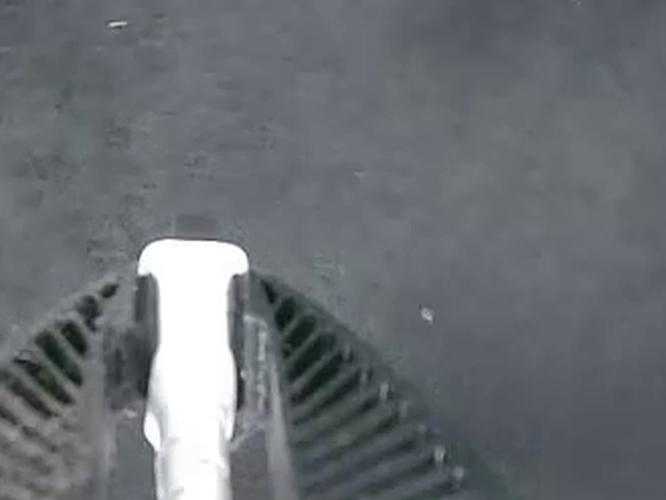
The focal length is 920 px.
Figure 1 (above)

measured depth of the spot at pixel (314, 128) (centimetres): 19.9
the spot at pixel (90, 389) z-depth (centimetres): 10.0
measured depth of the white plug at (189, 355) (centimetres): 12.0
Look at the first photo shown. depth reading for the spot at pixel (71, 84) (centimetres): 19.1
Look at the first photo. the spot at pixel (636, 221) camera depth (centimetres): 21.5
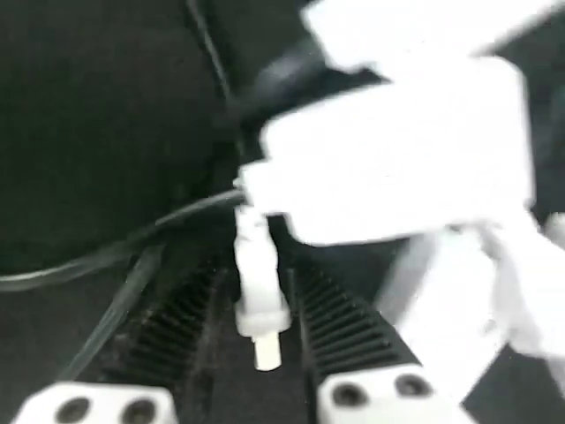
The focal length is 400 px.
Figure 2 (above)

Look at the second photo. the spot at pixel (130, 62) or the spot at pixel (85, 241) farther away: spot at pixel (85, 241)
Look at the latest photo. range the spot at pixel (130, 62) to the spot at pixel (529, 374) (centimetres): 16.0
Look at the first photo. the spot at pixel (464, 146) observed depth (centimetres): 20.3
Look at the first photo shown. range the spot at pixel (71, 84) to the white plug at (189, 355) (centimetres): 9.4
